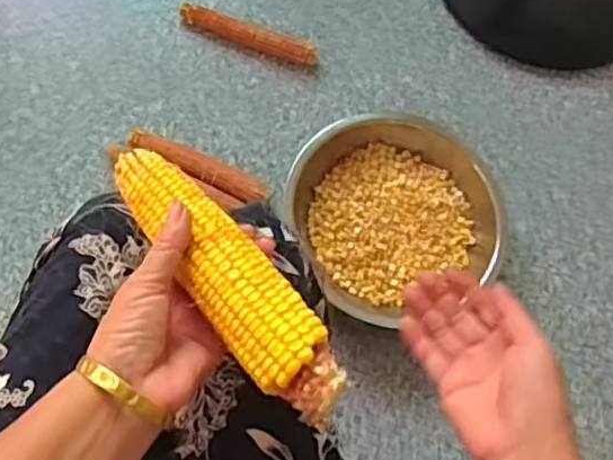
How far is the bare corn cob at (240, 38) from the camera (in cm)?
104.6
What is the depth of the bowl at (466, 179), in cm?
91.0
